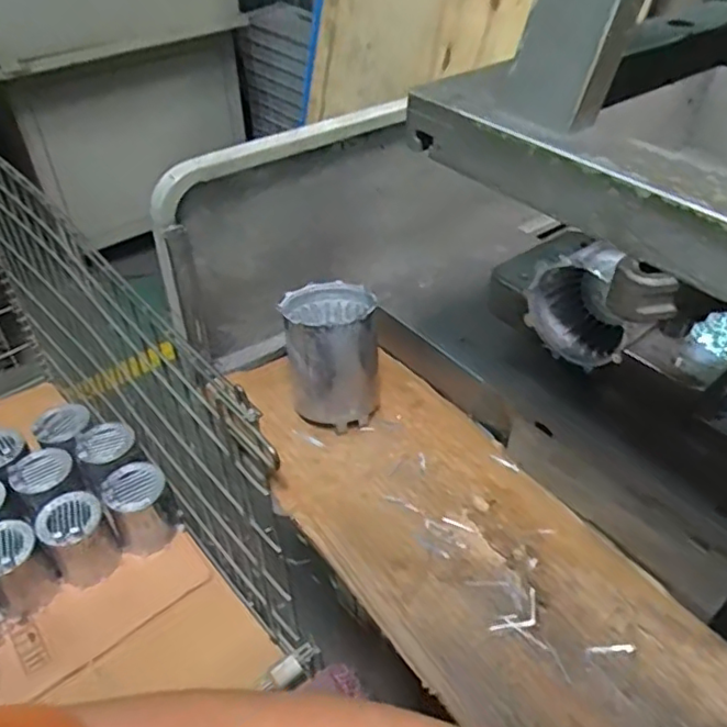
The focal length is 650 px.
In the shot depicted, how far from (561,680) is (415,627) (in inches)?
4.34

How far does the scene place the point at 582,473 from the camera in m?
0.546

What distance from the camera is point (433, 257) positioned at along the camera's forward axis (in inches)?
34.76

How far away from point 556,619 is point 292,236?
1.555 feet

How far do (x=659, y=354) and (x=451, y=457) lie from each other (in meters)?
0.208

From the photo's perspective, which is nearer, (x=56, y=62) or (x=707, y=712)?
(x=707, y=712)

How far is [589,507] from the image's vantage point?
21.69 inches

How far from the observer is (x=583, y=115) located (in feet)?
1.235

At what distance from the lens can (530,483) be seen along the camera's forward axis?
0.592 m

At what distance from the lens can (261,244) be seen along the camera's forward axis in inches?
28.23

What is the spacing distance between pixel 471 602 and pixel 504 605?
0.084 ft

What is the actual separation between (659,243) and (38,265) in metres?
1.078

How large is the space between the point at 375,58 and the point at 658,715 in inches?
64.08

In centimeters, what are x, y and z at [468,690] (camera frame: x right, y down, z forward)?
(7.5, 23.3, 46.4)

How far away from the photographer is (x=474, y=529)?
562 mm

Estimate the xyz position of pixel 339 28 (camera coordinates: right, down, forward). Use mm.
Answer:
(-61, -867, 1676)

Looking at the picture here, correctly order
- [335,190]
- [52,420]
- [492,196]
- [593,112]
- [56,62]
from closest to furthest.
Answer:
[593,112]
[335,190]
[492,196]
[52,420]
[56,62]

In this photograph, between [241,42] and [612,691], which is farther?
[241,42]

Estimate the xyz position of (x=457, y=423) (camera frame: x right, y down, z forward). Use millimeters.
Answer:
(95, 61, 657)

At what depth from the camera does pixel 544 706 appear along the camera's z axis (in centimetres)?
45.4

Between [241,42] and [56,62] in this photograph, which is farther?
[241,42]

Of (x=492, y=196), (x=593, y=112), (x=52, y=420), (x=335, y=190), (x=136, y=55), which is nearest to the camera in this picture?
(x=593, y=112)

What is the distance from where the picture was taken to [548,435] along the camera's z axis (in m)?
0.567
